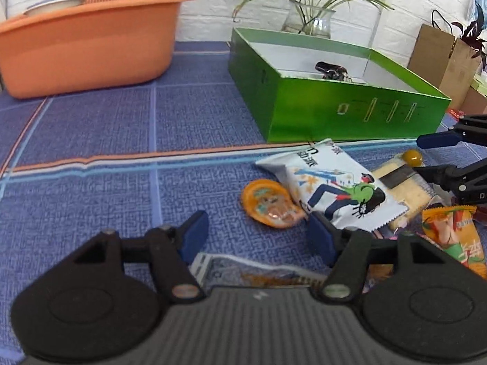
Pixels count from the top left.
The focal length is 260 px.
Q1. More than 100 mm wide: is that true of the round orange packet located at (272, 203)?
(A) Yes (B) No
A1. B

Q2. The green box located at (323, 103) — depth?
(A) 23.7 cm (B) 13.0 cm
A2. A

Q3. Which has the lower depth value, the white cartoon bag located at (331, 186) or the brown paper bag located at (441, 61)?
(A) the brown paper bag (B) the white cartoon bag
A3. B

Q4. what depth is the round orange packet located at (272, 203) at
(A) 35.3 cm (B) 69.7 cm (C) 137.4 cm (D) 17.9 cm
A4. D

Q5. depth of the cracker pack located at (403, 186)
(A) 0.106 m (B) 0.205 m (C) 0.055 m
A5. B

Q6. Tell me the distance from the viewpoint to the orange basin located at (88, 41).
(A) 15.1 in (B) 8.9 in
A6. B

